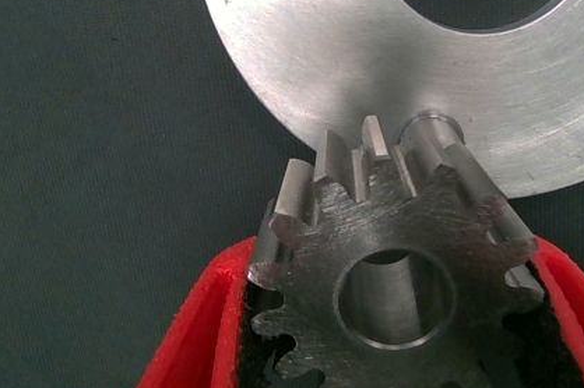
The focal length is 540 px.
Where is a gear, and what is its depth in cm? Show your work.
Pixel: (393, 249)
Edge pixels: (279, 198), (500, 324)
Size in the image = sqrt((500 - 279)^2 + (324 - 198)^2) = 254 px
Actual size ≈ 3.6 cm
Distance from the camera = focal length * actual size / size in the image = 540 * 3.6 / 254 = 7.7 cm
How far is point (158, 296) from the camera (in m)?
0.164
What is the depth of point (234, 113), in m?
0.145
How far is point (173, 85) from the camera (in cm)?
14.4
